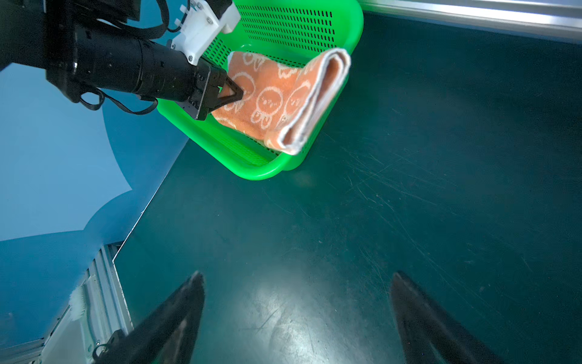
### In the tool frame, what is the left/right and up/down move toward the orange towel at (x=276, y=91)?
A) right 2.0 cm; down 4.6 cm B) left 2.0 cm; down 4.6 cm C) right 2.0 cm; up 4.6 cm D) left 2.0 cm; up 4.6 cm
D

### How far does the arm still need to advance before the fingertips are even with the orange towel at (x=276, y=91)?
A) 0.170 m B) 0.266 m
B

